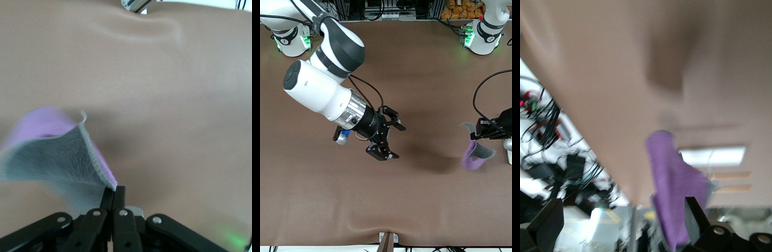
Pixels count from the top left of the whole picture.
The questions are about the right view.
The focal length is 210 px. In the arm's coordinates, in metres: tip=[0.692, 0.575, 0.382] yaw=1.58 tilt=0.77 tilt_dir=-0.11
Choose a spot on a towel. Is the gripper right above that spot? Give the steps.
Towel: pixel (673, 190)
Spot straight below the gripper: (650, 17)
Offset right in the picture ≈ 0.057 m
Offset up in the picture ≈ -0.130 m
Picture right, in the arm's axes = (cos(yaw), sin(yaw)) = (cos(1.58), sin(1.58)) = (-0.009, 1.000)
Picture up, in the arm's axes = (-sin(yaw), cos(yaw)) = (-1.000, -0.009)
Move = offset right × picture right + offset up × picture up = 0.057 × (-0.009, 1.000) + (-0.130) × (-1.000, -0.009) = (0.129, 0.058) m
Target = tip + move = (0.692, 0.575) + (0.129, 0.058) = (0.821, 0.633) m
Length of the move = √(0.129² + 0.058²) = 0.141 m
Lined up (within 0.02 m)? 0.141 ≥ 0.02, so no
